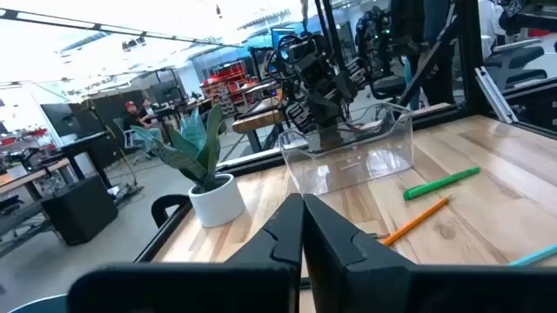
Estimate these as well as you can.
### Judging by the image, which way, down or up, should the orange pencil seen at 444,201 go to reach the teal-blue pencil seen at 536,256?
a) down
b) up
a

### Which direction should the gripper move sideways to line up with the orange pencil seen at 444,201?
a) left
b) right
b

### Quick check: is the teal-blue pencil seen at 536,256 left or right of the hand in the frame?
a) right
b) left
a

